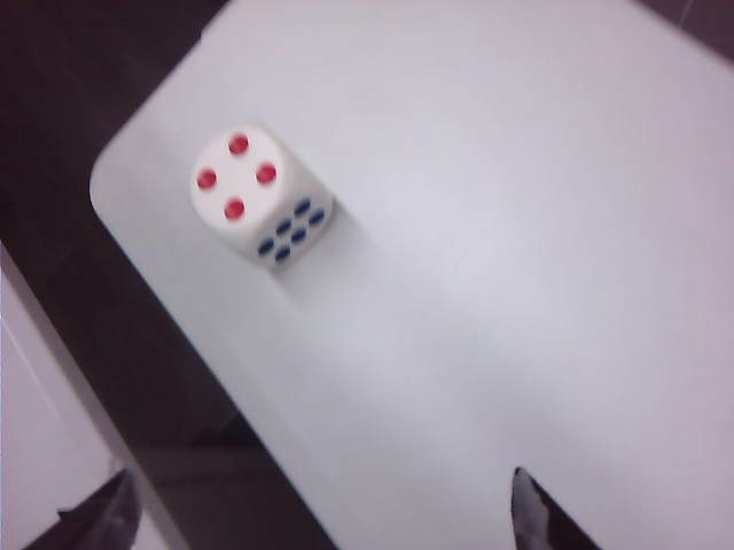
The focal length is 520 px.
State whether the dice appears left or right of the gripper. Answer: In the photo, the dice is found to the left of the gripper.
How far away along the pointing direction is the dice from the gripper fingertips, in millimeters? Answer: Along the tool axis, the dice sits beyond the tool tip by 277 millimeters.
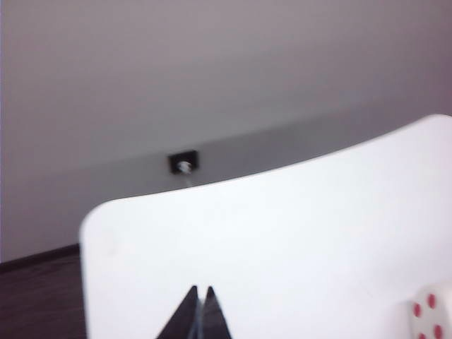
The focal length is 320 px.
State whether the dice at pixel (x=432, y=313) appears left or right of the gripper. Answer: In the photo, the dice at pixel (x=432, y=313) is found to the right of the gripper.
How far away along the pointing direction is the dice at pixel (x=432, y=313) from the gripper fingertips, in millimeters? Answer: Along the tool axis, the dice at pixel (x=432, y=313) sits beyond the tool tip by 165 millimeters.
